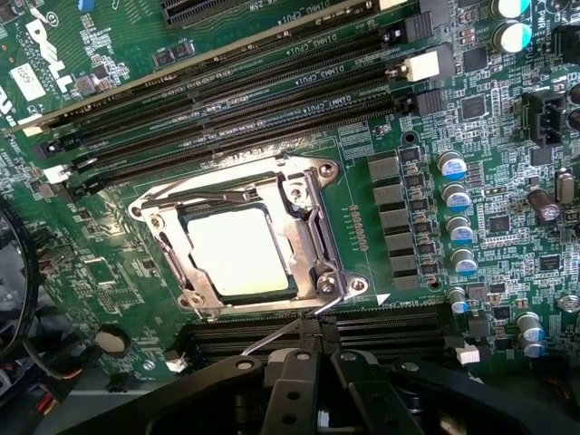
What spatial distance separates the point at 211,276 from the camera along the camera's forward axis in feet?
0.558

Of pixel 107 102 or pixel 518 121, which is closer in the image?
pixel 518 121

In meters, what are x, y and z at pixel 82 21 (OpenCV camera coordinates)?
(-0.078, -0.075, 0.133)

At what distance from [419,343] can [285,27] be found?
0.468 feet

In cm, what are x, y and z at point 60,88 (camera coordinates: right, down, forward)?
(-9.7, -5.6, 14.9)

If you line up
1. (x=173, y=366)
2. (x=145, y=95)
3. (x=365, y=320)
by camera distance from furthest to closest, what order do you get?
(x=173, y=366)
(x=365, y=320)
(x=145, y=95)

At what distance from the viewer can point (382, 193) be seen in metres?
0.131

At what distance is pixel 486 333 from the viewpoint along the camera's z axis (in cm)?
15.3

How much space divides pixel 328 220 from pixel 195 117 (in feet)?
0.221

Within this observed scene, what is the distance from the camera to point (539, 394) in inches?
6.13

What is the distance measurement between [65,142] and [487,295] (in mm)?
188

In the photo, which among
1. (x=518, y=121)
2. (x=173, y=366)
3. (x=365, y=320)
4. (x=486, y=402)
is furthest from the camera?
(x=173, y=366)

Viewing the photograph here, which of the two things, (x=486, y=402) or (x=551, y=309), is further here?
(x=551, y=309)

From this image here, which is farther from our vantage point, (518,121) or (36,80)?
(36,80)

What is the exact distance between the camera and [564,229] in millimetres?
130

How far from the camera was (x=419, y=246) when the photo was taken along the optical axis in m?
0.145

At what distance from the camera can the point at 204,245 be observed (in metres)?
0.161

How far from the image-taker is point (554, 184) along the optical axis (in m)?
0.123

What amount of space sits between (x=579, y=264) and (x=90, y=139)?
20.4 cm

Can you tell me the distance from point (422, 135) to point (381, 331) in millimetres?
92

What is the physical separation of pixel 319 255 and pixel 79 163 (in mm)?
110

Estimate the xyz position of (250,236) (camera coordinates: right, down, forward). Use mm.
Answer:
(-17, 6, 152)

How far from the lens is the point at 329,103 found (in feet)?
0.415
